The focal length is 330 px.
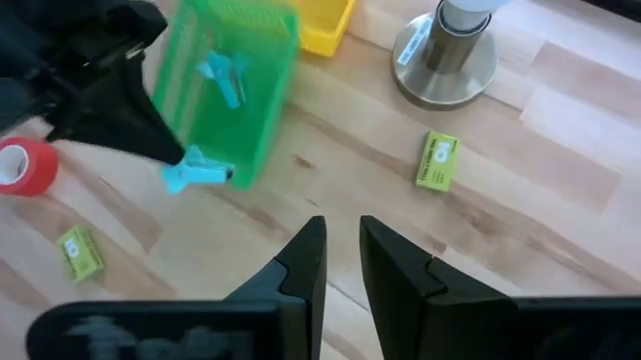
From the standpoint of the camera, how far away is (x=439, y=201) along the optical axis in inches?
11.85

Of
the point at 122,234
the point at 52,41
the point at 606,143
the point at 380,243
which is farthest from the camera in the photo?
the point at 122,234

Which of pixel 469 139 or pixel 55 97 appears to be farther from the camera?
pixel 469 139

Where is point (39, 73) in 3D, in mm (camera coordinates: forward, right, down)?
(171, -148, -56)

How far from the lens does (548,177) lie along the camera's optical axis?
0.955ft

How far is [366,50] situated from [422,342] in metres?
0.325

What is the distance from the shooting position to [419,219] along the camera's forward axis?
0.301m

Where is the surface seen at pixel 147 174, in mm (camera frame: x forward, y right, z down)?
(347, -183, -5)

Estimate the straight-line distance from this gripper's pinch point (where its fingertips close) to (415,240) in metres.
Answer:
0.208

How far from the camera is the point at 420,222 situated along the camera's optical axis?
0.985ft

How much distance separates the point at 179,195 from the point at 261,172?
9.1cm

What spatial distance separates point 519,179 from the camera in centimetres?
29.4

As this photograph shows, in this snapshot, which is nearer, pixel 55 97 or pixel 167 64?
pixel 55 97

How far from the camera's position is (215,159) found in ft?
1.106

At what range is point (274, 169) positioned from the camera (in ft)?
1.079

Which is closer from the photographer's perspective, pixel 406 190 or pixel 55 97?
pixel 55 97

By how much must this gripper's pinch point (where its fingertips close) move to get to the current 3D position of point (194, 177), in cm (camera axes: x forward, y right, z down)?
(14.4, -10.7, -2.0)

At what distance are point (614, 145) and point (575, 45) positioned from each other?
0.102 m

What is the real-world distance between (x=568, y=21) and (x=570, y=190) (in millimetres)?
167

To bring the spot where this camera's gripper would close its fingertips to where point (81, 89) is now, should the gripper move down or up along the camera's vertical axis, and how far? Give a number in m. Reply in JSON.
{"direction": "up", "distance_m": 0.070}

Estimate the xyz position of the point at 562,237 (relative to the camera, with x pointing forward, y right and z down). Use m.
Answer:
(0.281, 0.213, 0.051)

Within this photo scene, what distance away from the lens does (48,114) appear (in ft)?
0.619

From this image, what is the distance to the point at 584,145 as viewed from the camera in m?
0.291

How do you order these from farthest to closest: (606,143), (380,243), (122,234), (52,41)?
(122,234) > (606,143) > (52,41) > (380,243)

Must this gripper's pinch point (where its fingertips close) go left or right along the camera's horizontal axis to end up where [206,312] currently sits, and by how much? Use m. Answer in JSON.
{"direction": "left", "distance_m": 0.022}

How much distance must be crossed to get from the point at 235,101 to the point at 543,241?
12.44 inches

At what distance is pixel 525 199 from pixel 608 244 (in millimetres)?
74
